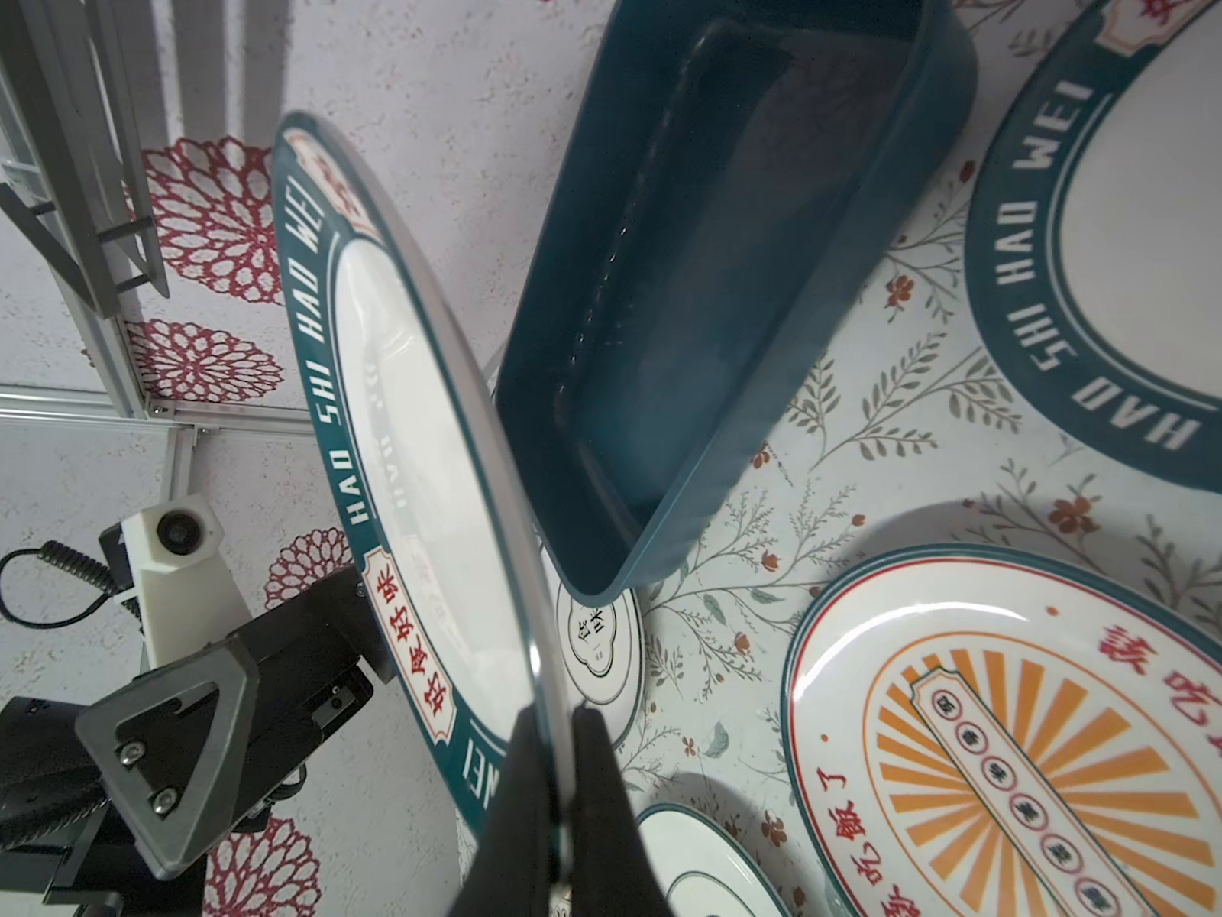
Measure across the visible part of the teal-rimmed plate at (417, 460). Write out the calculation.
Real size ≈ 14.1 cm
Opposite edges: (292, 113), (562, 871)
Size in the image = √((562 - 292)² + (871 - 113)²) = 805 px
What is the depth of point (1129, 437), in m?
0.171
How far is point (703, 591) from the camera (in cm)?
34.7
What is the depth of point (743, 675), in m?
0.316
